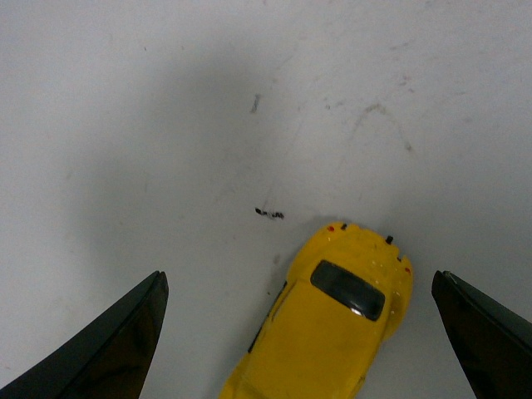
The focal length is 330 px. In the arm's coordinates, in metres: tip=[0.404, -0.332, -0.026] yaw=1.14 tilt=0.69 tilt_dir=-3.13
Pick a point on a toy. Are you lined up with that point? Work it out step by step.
Toy: pixel (328, 325)
Spot straight below the gripper: (307, 268)
Gap right in the image: about 0.008 m
Gap up in the image: about -0.018 m
Image right, in the arm's axes = (cos(yaw), sin(yaw)) = (cos(1.14), sin(1.14)) = (0.418, 0.909)
Image up, in the arm's axes = (-sin(yaw), cos(yaw)) = (-0.909, 0.418)
Move = gap right * image right + gap up * image up = 0.008 * (0.418, 0.909) + (-0.018) * (-0.909, 0.418) = (0.020, 0.000) m
Target = tip + move = (0.404, -0.332) + (0.020, 0.000) = (0.424, -0.332) m
Length of the move = sqrt(0.020^2 + 0.000^2) = 0.02000 m
Lined up (within 0.02 m)? 0.02000 >= 0.02, so no
